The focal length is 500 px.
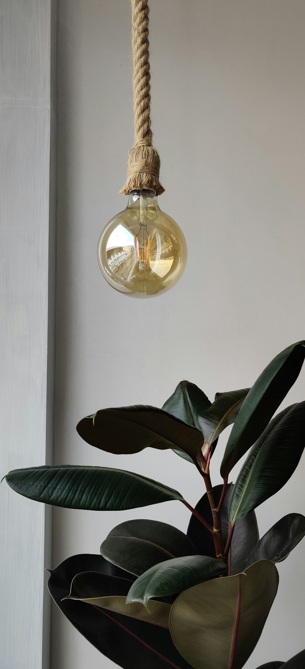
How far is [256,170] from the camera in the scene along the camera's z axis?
1.42 meters

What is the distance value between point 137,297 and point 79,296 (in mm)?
614

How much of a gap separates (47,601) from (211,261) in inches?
38.0

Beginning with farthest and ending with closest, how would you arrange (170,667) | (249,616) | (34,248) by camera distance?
1. (34,248)
2. (170,667)
3. (249,616)

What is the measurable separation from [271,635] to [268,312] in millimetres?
831

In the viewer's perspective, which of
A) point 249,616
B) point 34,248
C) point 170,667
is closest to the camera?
point 249,616

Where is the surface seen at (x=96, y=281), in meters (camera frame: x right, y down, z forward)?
(-0.16, -0.15, 1.37)

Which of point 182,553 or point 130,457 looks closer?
point 182,553

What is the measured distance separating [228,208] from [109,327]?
1.56ft

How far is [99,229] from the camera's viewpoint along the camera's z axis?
4.54ft

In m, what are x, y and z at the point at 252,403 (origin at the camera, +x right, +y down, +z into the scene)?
(0.14, 0.09, 0.68)

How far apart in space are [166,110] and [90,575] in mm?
1220

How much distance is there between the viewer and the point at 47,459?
1237mm

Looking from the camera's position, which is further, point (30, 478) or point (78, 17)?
point (78, 17)

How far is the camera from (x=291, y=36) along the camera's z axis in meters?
1.46

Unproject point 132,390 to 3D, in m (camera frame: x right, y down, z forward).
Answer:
(-0.05, 0.15, 1.34)

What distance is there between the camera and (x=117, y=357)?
135 cm

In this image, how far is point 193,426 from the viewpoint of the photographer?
0.81 meters

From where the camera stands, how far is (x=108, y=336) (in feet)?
4.47

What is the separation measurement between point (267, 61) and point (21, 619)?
162cm

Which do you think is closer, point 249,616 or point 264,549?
point 249,616

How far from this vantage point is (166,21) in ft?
4.78

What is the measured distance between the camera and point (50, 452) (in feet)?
4.20
